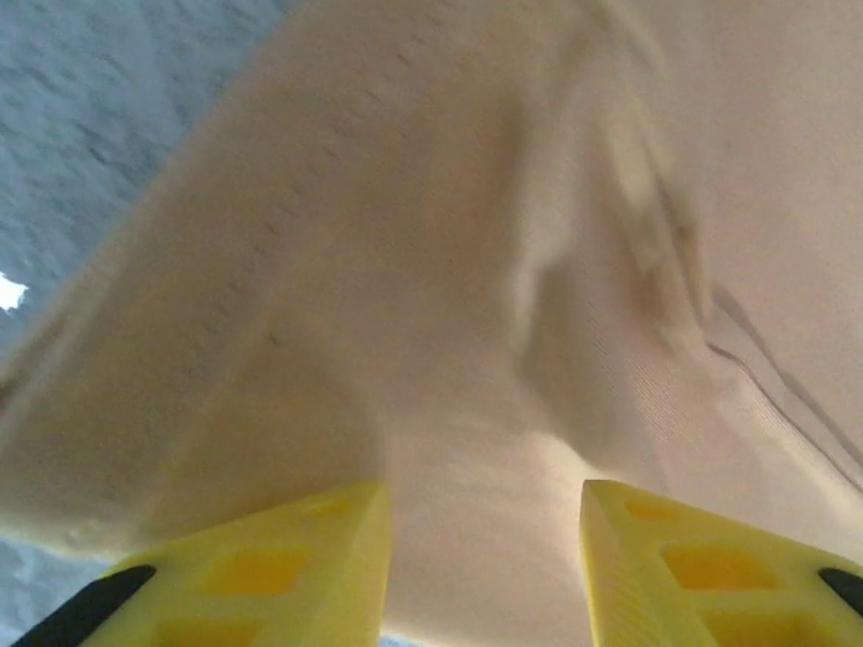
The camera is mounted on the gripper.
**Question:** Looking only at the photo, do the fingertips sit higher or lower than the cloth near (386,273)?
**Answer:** lower

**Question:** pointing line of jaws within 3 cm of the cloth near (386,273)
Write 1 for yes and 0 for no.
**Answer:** 0

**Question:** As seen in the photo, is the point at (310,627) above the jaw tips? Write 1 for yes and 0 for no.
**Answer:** 0

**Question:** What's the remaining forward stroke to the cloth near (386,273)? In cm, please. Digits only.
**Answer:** 1.0

